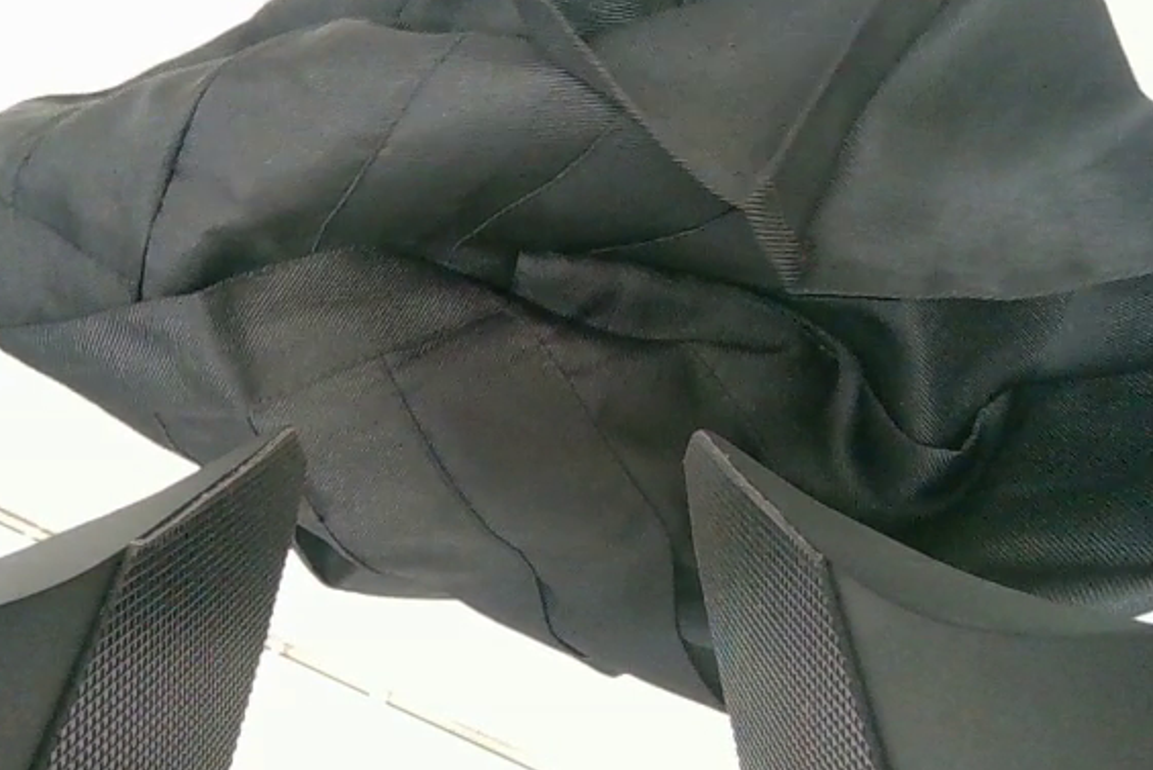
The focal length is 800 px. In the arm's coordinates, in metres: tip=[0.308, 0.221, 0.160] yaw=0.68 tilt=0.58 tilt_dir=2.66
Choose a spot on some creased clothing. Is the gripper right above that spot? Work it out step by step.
Creased clothing: pixel (545, 246)
Going straight down, the gripper lands at: (558, 347)
Error right in the picture ~ -0.005 m
Error up in the picture ~ 0.025 m
Picture right, in the arm's axes = (cos(yaw), sin(yaw)) = (cos(0.68), sin(0.68)) = (0.778, 0.629)
Picture up, in the arm's axes = (-sin(yaw), cos(yaw)) = (-0.629, 0.778)
Move = error right * picture right + error up * picture up = -0.005 * (0.778, 0.629) + 0.025 * (-0.629, 0.778) = (-0.020, 0.016) m
Goal = tip + move = (0.308, 0.221) + (-0.020, 0.016) = (0.288, 0.237) m
Distance to move = sqrt((-0.020)**2 + 0.016**2) = 0.026 m
Lined up (within 0.02 m)? 0.026 >= 0.02, so no
